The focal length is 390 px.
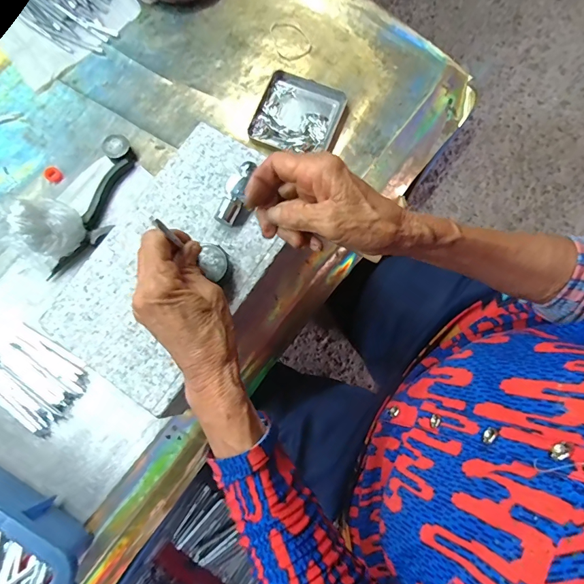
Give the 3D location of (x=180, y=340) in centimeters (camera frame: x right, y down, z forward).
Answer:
(-7.6, 3.3, 26.4)

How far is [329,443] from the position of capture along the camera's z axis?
0.416m

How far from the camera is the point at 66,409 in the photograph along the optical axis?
0.399 metres

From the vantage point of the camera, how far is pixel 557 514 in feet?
0.578

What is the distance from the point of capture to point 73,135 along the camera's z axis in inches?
18.88

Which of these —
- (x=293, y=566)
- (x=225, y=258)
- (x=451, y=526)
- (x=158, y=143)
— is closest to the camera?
(x=451, y=526)

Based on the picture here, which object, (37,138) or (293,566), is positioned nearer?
(293,566)

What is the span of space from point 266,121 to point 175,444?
1.250ft

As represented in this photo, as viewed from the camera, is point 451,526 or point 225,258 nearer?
point 451,526

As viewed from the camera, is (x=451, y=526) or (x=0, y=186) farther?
(x=0, y=186)

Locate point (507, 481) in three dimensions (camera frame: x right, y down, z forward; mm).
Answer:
(120, 105, 209)

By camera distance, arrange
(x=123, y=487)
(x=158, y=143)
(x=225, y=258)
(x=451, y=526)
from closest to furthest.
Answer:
(x=451, y=526), (x=225, y=258), (x=123, y=487), (x=158, y=143)

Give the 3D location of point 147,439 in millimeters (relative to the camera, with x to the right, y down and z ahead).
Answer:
(-145, 149, 390)

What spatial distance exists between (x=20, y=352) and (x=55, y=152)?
240 mm

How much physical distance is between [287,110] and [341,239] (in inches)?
11.03

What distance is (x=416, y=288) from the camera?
0.454 metres

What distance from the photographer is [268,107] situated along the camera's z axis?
1.555 ft

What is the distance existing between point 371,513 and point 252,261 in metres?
0.264

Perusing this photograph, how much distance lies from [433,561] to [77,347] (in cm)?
31.4

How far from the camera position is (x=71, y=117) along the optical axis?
48.3 cm

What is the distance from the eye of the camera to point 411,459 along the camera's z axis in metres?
0.312

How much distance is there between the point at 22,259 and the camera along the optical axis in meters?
0.437
